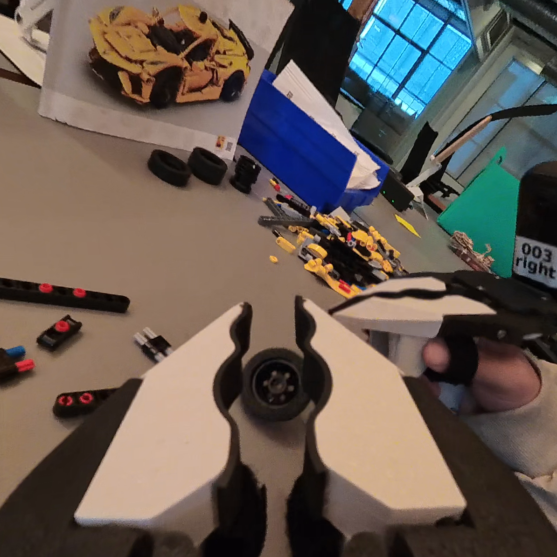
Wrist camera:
Operator: distance from camera to the spot at pixel (506,320)? Tell me briefly.
Robot: Maybe 0.224 m.
Operator: Find the depth of the spot at pixel (59,133). Tell me briefly.
Robot: It's roughly 0.357 m from the lens.
Operator: Distance of the spot at pixel (525,108) from the lens? Tell me briefly.
Robot: The depth is 1.525 m.
Operator: Between the spot at pixel (238,45) and the spot at pixel (36,225), which is nearer the lens? Tell me briefly.
Robot: the spot at pixel (36,225)
Operator: Is the spot at pixel (497,306) nearer the camera than the spot at pixel (207,289) is? Return a boolean.
Robot: True
Operator: how far away is the spot at pixel (238,45) from the spot at pixel (497,306)
Tell me briefly.
Robot: My estimate is 0.419 m.
Operator: Any idea how far the spot at pixel (59,133) is from the spot at pixel (506,320)? Tell me briefly.
Robot: Around 0.386 m, point to point.
